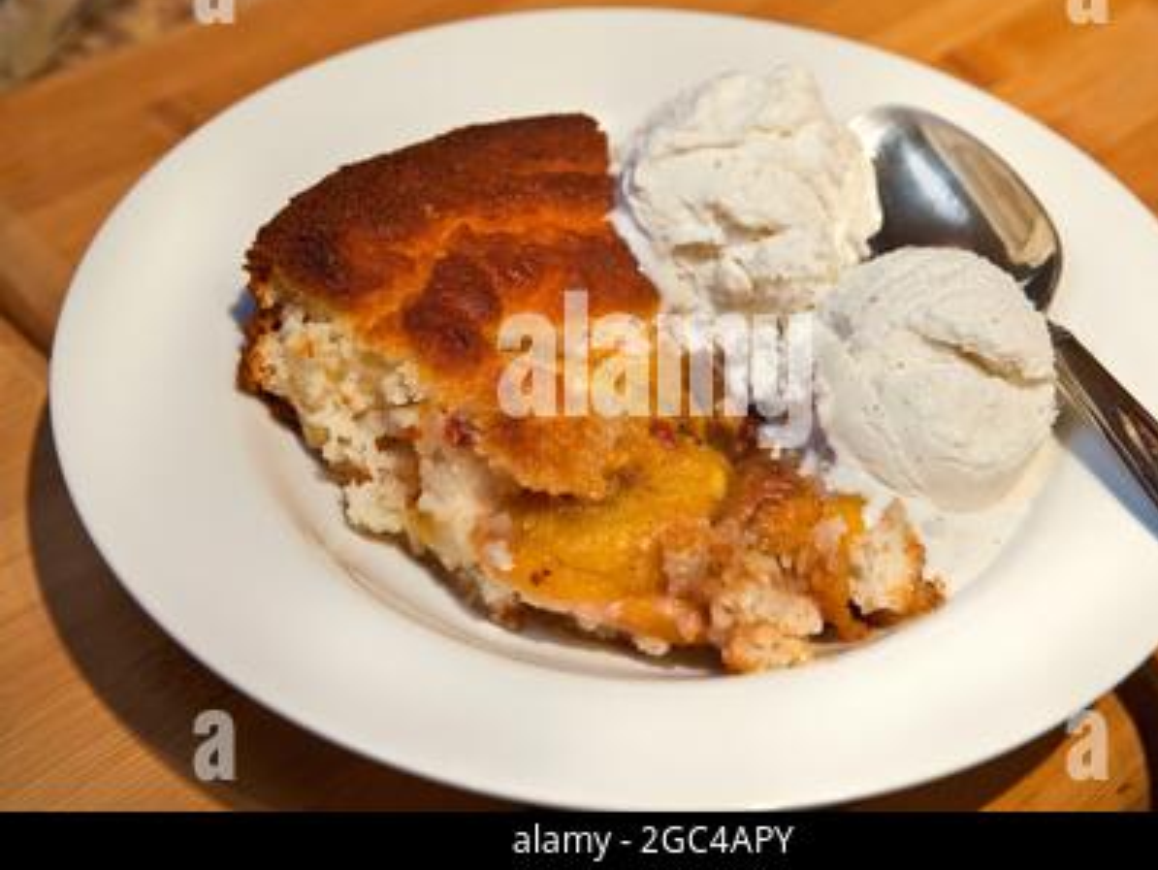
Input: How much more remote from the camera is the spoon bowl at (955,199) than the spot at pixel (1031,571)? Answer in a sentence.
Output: The additional distance from the camera to the spoon bowl at (955,199), beyond the spot at pixel (1031,571), is 73 mm.
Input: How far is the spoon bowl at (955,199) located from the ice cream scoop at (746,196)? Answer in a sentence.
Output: In the real scene, the spoon bowl at (955,199) and the ice cream scoop at (746,196) are separated by 57 mm, point to point.
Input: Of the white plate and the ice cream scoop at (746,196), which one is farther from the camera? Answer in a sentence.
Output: Looking at the ice cream scoop at (746,196) and the white plate, the one further back is the ice cream scoop.
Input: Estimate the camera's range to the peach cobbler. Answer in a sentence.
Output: Seen from the camera, the peach cobbler lies at a depth of 367 mm.
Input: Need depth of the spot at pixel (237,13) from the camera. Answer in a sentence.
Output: From the viewpoint of this photo, the spot at pixel (237,13) is 515 mm away.
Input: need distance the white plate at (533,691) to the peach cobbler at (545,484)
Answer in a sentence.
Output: Measured point to point, the white plate at (533,691) and the peach cobbler at (545,484) are 45 mm apart.
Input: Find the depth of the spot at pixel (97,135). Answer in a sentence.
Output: From where the picture was taken, the spot at pixel (97,135) is about 475 mm away.
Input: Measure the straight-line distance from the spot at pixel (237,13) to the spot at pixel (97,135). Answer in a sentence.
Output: Measured in 3D, the distance from the spot at pixel (237,13) to the spot at pixel (97,135) is 59 mm.
